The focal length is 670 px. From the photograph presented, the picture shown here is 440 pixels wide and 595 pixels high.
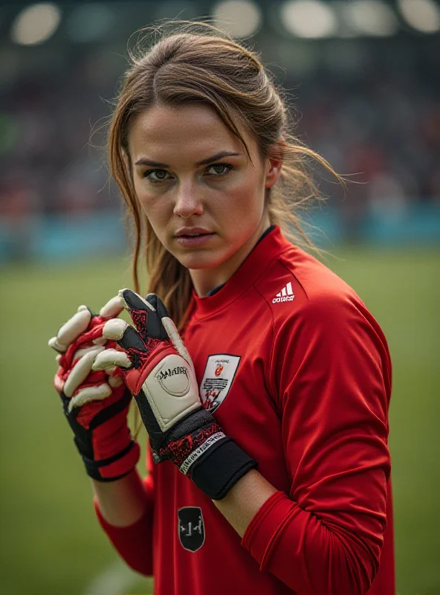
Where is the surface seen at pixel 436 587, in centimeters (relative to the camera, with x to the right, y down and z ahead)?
(105, 140, 324)

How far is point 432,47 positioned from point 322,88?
4.39 metres

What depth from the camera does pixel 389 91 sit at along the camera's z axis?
1003 inches

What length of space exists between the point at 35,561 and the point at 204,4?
20.1 meters

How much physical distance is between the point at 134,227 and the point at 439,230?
17970mm

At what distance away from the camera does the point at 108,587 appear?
3410 mm

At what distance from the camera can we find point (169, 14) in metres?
21.2

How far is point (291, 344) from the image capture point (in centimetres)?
147

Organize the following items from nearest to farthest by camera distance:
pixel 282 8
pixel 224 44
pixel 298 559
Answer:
pixel 298 559, pixel 224 44, pixel 282 8

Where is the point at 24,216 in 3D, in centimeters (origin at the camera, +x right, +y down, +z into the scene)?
(-574, -240, 1977)

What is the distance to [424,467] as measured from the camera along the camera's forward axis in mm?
4750

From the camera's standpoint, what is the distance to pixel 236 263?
1.86m

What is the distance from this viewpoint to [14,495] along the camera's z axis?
15.3ft

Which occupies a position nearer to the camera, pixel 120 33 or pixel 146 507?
pixel 146 507

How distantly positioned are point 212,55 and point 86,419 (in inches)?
40.2

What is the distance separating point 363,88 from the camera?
25.5 metres

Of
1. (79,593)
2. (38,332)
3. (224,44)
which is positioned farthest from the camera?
(38,332)

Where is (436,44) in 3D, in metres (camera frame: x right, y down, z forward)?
(8.20, -9.55, 25.41)

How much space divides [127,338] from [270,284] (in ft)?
1.25

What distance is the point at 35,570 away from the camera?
11.8 ft

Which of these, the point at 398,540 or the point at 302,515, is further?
the point at 398,540

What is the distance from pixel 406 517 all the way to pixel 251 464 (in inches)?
115

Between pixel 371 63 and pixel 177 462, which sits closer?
pixel 177 462
